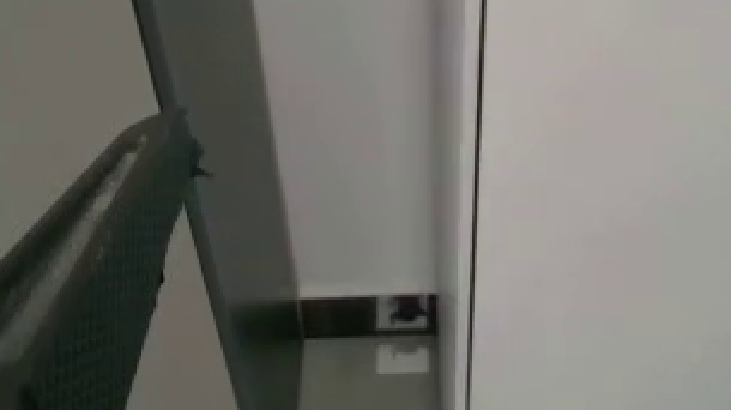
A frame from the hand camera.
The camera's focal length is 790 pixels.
Camera-to-point column 180, row 39 range in millimetres?
Answer: about 456 millimetres
Camera-to-point column 609, row 296 range in millimetres?
Answer: about 558 millimetres
Camera-to-point column 542, row 358 range in millimetres?
Answer: about 608 millimetres
Camera-to-point column 358, row 197 range in millimetres?
Answer: about 821 millimetres
Camera-to-point column 351, row 200 range in millimetres?
Answer: about 822 millimetres
Camera-to-point column 427, row 125 range in millimetres?
Answer: about 753 millimetres
Give me the depth of point column 212, row 111. Report lengths in millimetres.
Answer: about 531 millimetres
